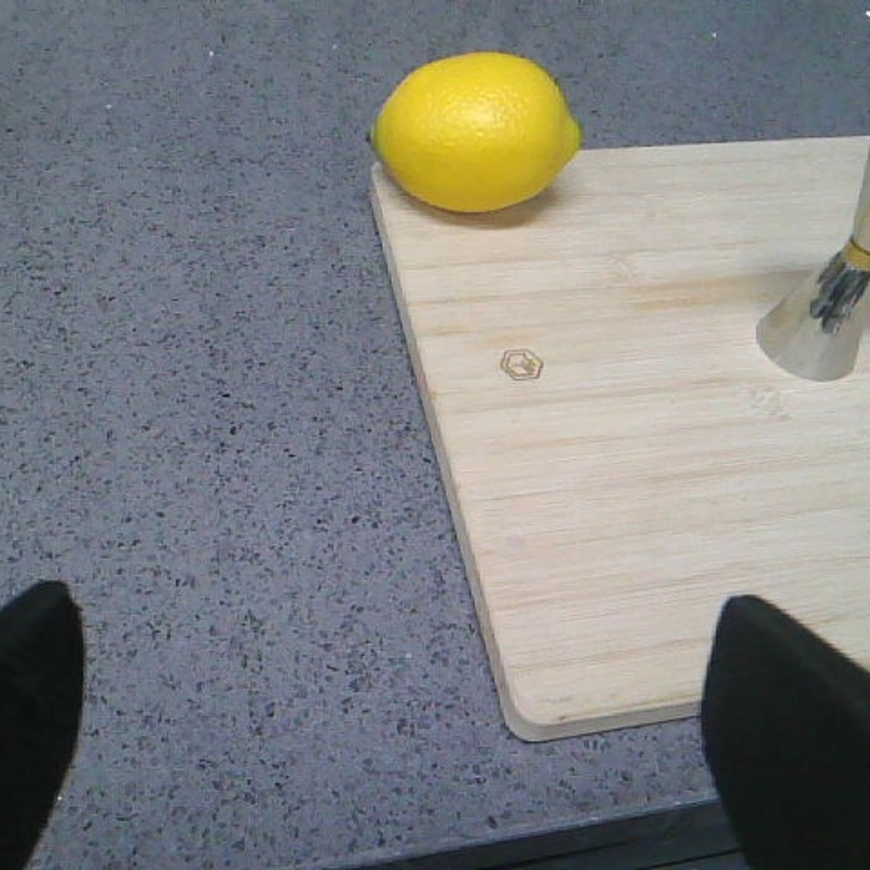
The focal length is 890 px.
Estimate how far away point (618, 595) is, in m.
0.301
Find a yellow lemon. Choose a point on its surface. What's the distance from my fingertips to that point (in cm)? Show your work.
Where the fingertips would meet: pixel (400, 652), depth ≈ 11.6 cm
Yellow lemon: pixel (477, 131), depth ≈ 36.8 cm
Forward = object depth - fingertip depth = 36.8 - 11.6 = 25.2 cm
Right of the fingertips ≈ 3.1 cm
Down from the fingertips ≈ -14.3 cm
Distance = sqrt(forward^2 + right^2 + down^2) = sqrt(25.2^2 + 3.1^2 + (-14.3)^2) = 29.1 cm
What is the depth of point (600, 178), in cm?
44.2
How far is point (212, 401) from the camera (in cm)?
35.8
